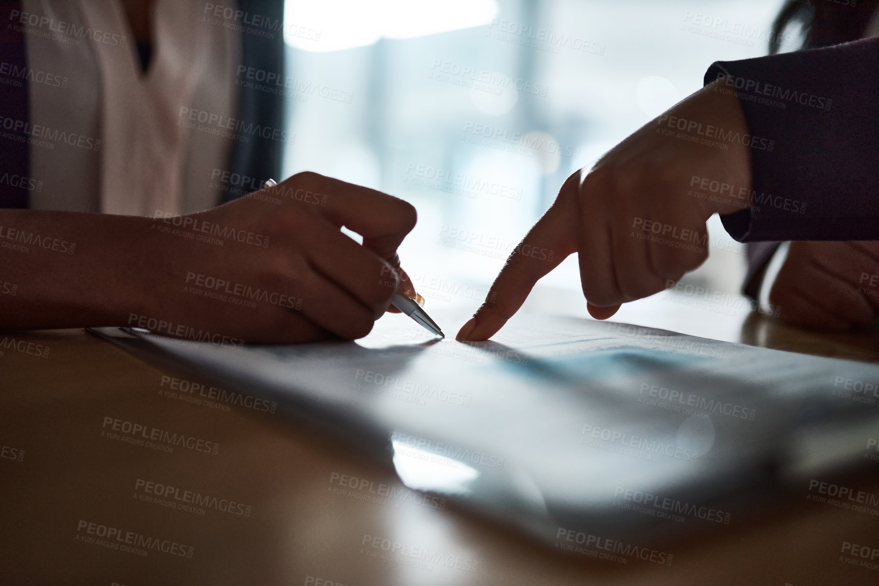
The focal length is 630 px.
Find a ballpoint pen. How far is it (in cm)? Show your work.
Location: (400, 299)
Opposite edges: (266, 181), (444, 336)
Apparent size = √((444 - 266)² + (336 - 181)²) = 236 px
Actual size ≈ 10.5 cm
Distance = focal length × actual size / apparent size = 630 × 10.5 / 236 = 28.0 cm
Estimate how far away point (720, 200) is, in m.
0.23
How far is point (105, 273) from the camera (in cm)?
24.2
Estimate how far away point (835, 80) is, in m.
0.21
